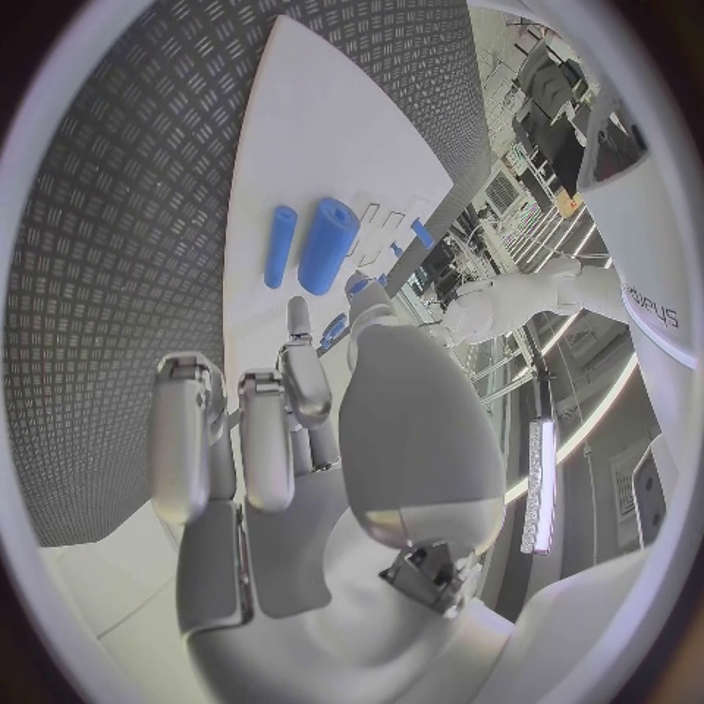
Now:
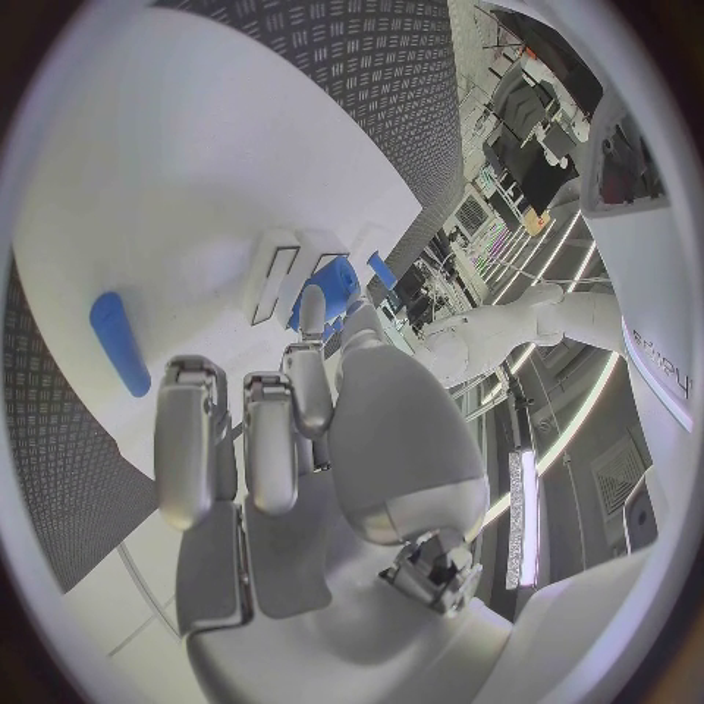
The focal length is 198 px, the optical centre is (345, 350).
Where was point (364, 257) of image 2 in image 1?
[410, 220]
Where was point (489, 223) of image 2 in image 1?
[520, 201]
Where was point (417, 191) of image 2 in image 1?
[450, 170]
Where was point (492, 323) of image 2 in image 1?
[515, 288]
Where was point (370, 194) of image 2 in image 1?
[417, 173]
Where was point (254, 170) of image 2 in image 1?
[361, 154]
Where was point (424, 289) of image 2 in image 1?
[453, 265]
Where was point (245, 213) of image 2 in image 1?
[351, 179]
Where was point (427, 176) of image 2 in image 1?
[458, 158]
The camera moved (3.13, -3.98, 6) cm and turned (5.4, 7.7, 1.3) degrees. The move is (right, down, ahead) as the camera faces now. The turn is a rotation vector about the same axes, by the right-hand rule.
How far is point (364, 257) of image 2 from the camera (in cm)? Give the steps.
In image 1: (410, 220)
Lens distortion: too large to triangulate
Estimated depth ~ 23.3 cm
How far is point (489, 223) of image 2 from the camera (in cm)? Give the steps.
In image 1: (520, 201)
Lens distortion: too large to triangulate
Estimated depth ~ 169.4 cm
